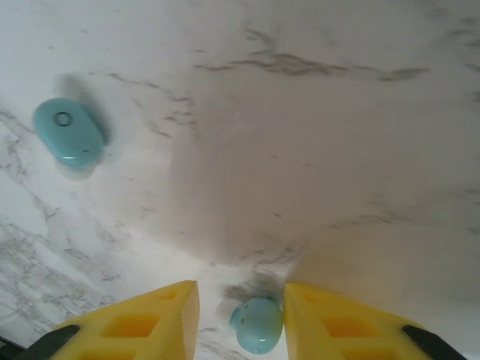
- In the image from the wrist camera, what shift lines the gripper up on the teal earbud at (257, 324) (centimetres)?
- right by 0.4 cm, down by 0.7 cm
